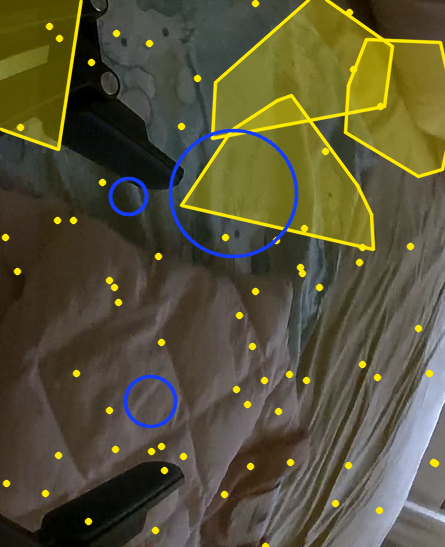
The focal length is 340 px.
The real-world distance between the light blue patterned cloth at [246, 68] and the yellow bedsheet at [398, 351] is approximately 590 mm.
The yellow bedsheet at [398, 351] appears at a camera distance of 604 mm.
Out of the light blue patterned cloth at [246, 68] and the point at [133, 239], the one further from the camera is the light blue patterned cloth at [246, 68].
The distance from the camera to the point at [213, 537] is 289 mm.
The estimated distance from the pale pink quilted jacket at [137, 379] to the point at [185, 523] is 131 mm.
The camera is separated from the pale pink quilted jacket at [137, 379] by 176 mm.
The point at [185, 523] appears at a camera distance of 201 mm.
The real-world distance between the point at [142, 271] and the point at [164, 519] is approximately 173 mm.
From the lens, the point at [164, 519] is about 189 mm away.
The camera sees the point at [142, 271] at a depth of 189 mm.
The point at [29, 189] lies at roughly 179 mm from the camera.
